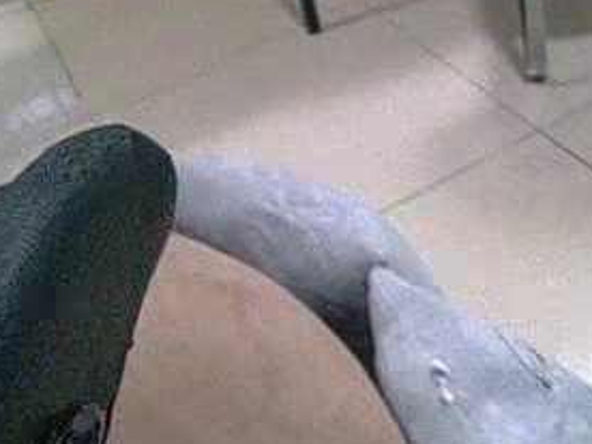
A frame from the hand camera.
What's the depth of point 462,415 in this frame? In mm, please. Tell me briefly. About 543 mm.
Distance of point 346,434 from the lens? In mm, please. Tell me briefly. Roughly 544 mm from the viewpoint.
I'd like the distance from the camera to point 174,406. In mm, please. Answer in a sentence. It's 560 mm away.
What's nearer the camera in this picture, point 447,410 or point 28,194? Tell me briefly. Point 28,194.
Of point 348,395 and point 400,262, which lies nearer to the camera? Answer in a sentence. The closer one is point 348,395.
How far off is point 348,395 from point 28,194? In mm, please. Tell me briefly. Straight line: 506 mm.
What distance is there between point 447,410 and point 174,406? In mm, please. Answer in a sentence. They're about 165 mm apart.
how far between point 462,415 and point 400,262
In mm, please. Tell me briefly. Straight line: 166 mm.
